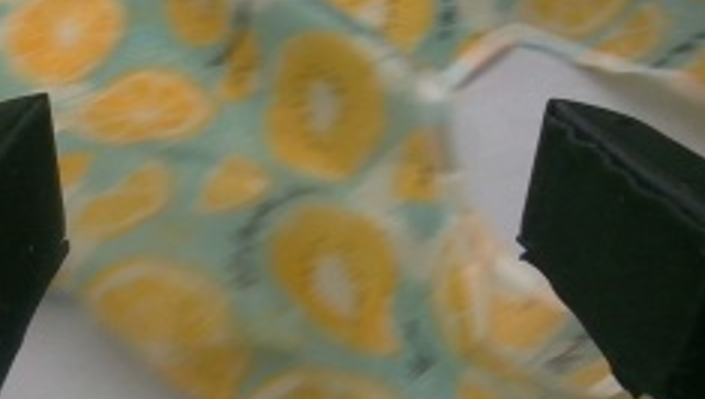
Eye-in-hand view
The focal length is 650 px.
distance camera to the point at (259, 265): 176 mm.
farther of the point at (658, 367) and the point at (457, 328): The point at (457, 328).
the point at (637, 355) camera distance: 89 mm.
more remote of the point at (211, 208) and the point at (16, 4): The point at (16, 4).
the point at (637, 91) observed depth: 280 mm.
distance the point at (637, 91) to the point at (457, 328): 141 mm.
